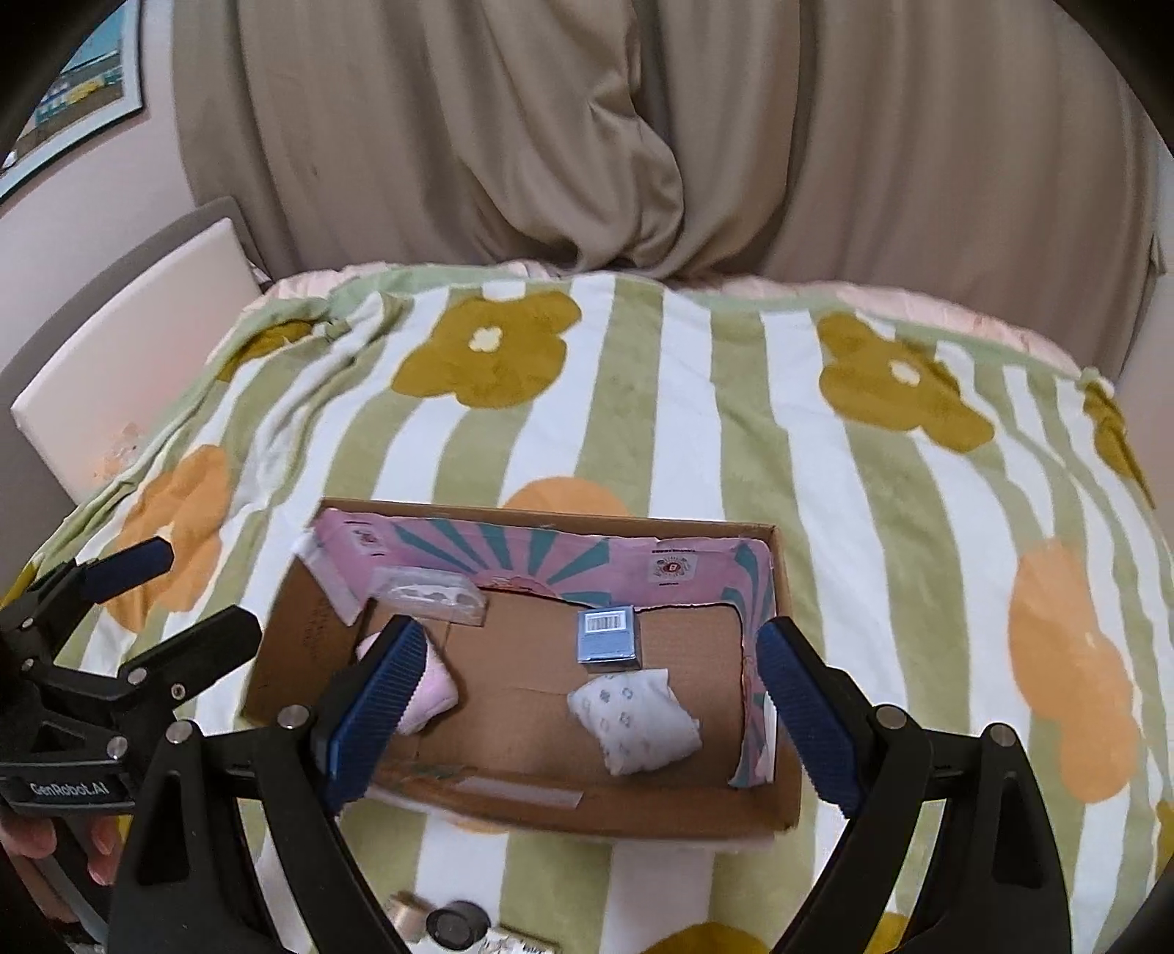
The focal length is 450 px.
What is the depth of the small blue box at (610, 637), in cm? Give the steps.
Actual size ≈ 4.0 cm
Edge pixels: (577, 640), (638, 636)
Size in the image = sqrt((638 - 577)^2 + (640 - 636)^2) = 61 px
Depth = focal length * actual size / size in the image = 450 * 4.0 / 61 = 29.5 cm
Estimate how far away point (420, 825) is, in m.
0.24
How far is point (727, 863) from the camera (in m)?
0.21
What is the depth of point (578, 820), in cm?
16.5
